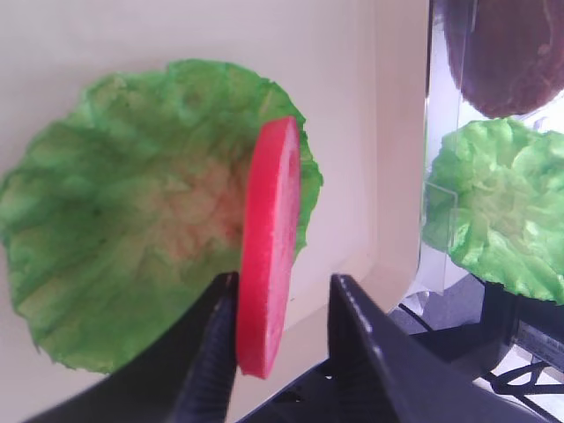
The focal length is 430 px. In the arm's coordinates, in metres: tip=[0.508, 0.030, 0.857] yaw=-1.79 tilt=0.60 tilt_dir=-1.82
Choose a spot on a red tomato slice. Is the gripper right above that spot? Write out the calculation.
Red tomato slice: pixel (273, 185)
Where the gripper would land: (205, 223)
Error right in the image ≈ -0.005 m (measured parallel to the ground, though from here the point appears right of the landing spot)
Error up in the image ≈ 0.033 m
Image right, in the arm's axes = (cos(yaw), sin(yaw)) = (cos(-1.79), sin(-1.79)) = (-0.217, -0.976)
Image up, in the arm's axes = (-sin(yaw), cos(yaw)) = (0.976, -0.217)
Move = error right * image right + error up * image up = -0.005 * (-0.217, -0.976) + 0.033 * (0.976, -0.217) = (0.033, -0.002) m
New position = tip + move = (0.508, 0.030) + (0.033, -0.002) = (0.541, 0.028) m
Length of the move = sqrt(0.033^2 + (-0.002)^2) = 0.033 m
Lined up (within 0.02 m)? 0.033 >= 0.02, so no
